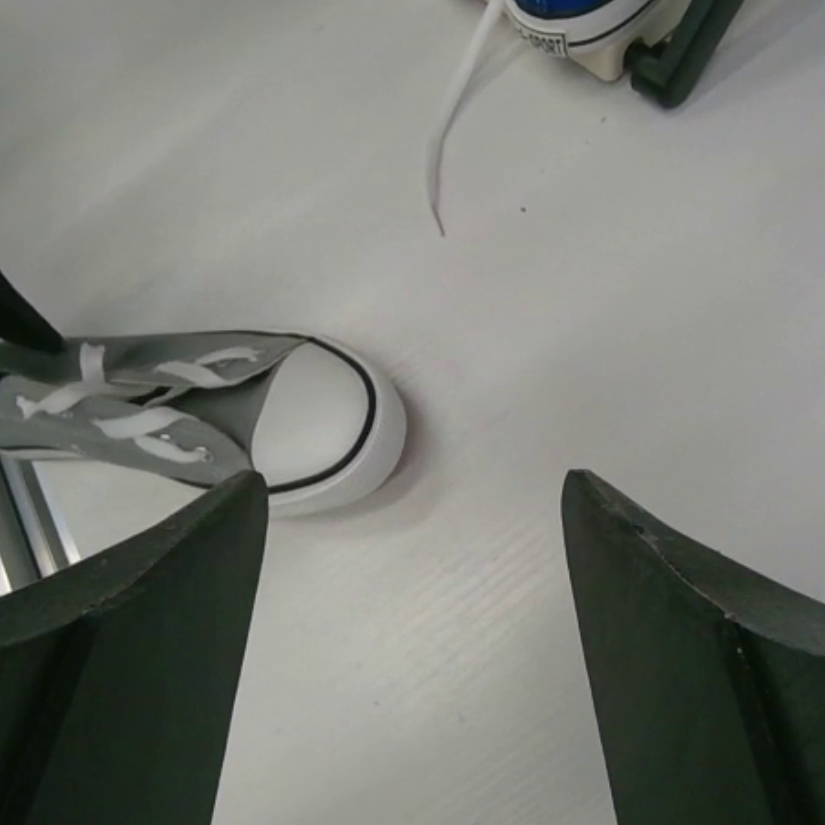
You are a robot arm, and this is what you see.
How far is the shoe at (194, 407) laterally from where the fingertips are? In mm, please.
103 millimeters to the left
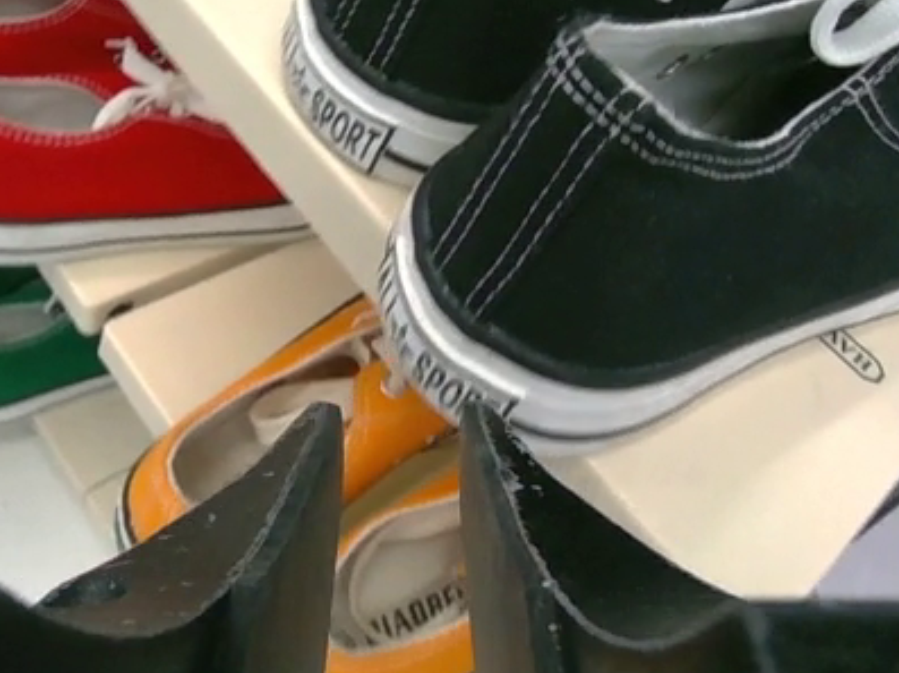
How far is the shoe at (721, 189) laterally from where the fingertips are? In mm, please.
54 millimeters to the right
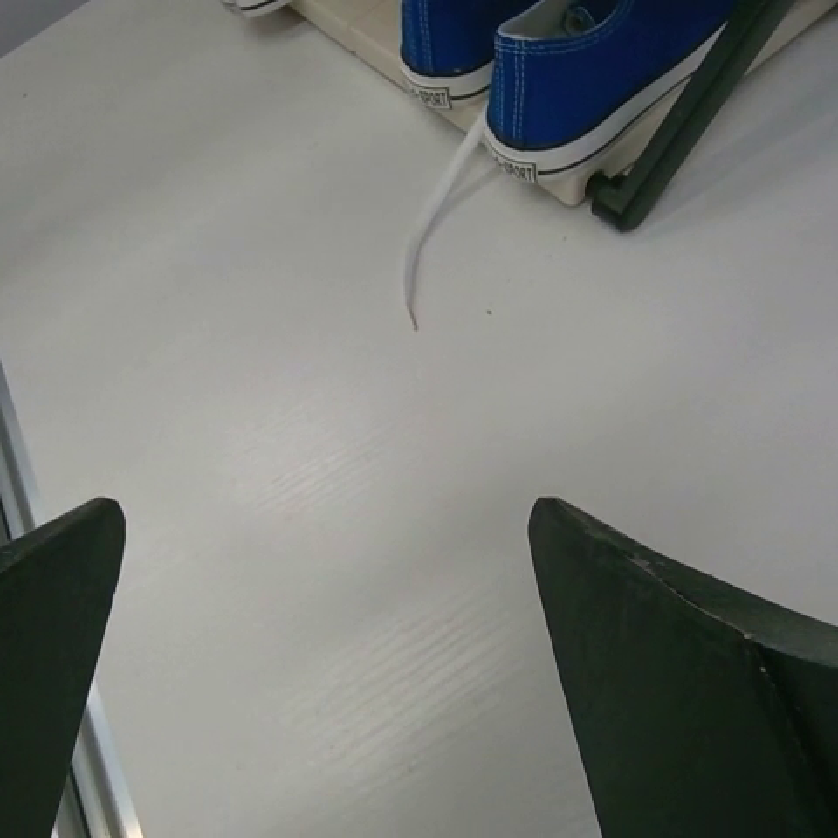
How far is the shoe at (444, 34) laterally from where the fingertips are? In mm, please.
63 millimeters to the right
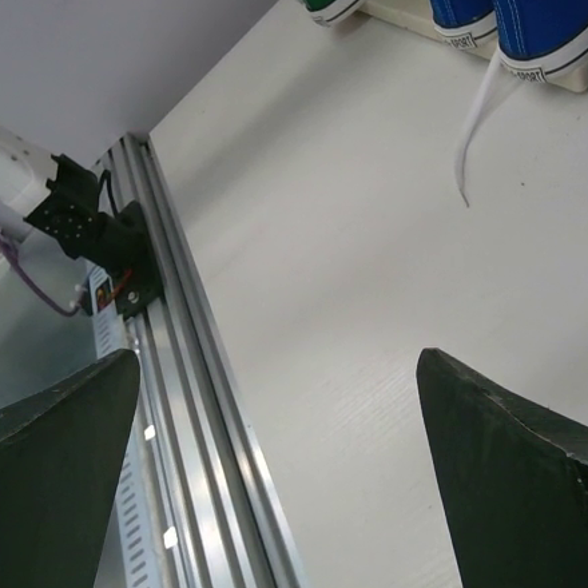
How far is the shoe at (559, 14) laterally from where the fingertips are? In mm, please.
186 millimeters to the right
